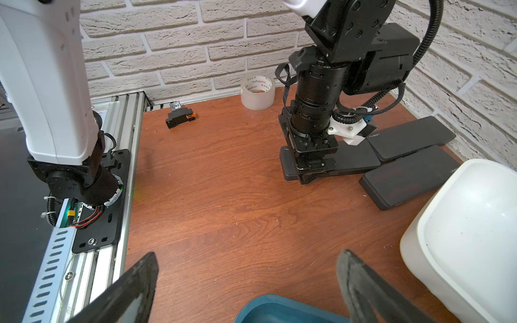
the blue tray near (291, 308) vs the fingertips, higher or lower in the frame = lower
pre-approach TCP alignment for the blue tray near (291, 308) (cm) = 4.8 to the right and 15.2 down
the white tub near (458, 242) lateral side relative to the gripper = right
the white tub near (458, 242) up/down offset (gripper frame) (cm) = 16.5 down
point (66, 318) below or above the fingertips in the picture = below
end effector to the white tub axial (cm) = 15.3
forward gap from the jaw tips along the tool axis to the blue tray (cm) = 5.4
